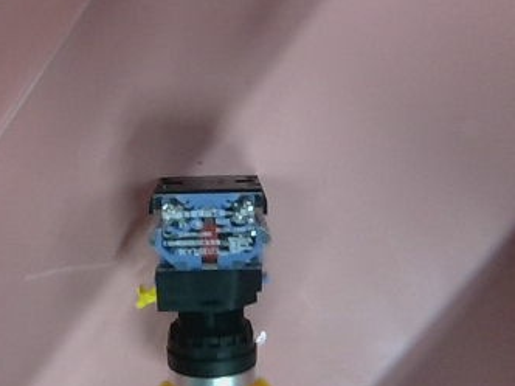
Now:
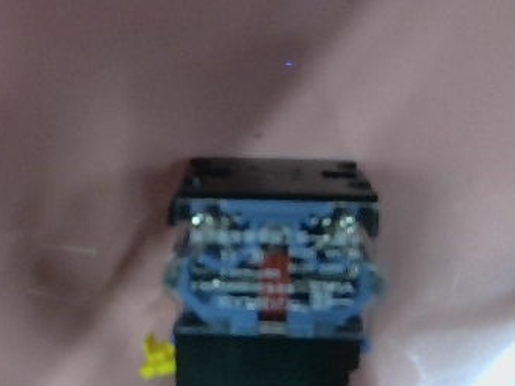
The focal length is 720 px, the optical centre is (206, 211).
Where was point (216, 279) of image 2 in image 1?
[177, 239]
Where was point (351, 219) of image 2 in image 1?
[250, 202]
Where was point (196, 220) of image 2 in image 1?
[164, 207]
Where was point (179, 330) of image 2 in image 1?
[158, 271]
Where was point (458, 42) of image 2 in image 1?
[308, 104]
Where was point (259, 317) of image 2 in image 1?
[202, 260]
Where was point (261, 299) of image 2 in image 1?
[202, 249]
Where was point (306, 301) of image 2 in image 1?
[227, 249]
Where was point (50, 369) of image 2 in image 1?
[76, 319]
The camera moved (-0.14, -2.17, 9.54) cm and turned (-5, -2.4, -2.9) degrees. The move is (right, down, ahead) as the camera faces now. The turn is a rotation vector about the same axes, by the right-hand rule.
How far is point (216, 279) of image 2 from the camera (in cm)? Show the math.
Match in image 1: (177, 239)
Lens distortion: small
Without the rotation = (177, 239) rotated by (5, 2.4, 2.9) degrees = (207, 175)
Parallax in y = 175 − 279 = -104 px
Pixels from centre = 175 − 211 = -36 px
Depth = (focal length × move down − pixels from centre × move ahead) ÷ parallax = (720 × (-2.17) − (-36) × 9.54) ÷ (-104) = (-1562.4 − (-343.44)) ÷ (-104) = -1218.96 ÷ (-104) = 11.7 cm
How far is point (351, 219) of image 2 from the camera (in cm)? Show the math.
Match in image 1: (250, 202)
Lens distortion: small
Without the rotation = (250, 202) rotated by (5, 2.4, 2.9) degrees = (283, 142)
Parallax in y = 142 − 219 = -77 px
Pixels from centre = 142 − 211 = -69 px
Depth = (focal length × move down − pixels from centre × move ahead) ÷ parallax = (720 × (-2.17) − (-69) × 9.54) ÷ (-77) = (-1562.4 − (-658.26)) ÷ (-77) = -904.14 ÷ (-77) = 11.7 cm
